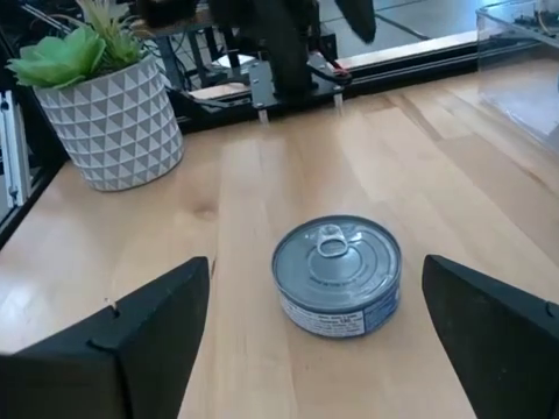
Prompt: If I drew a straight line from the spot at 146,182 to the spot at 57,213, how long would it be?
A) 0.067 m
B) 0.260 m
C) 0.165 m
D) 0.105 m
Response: D) 0.105 m

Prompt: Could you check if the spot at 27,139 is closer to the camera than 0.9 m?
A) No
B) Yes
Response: B) Yes

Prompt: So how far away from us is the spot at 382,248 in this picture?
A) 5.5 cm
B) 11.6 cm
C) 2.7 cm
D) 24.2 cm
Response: D) 24.2 cm

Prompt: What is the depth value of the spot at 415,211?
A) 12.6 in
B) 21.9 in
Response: A) 12.6 in

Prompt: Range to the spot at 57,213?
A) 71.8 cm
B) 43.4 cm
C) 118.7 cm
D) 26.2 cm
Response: B) 43.4 cm

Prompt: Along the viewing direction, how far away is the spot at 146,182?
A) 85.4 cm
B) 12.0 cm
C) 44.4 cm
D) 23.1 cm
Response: C) 44.4 cm

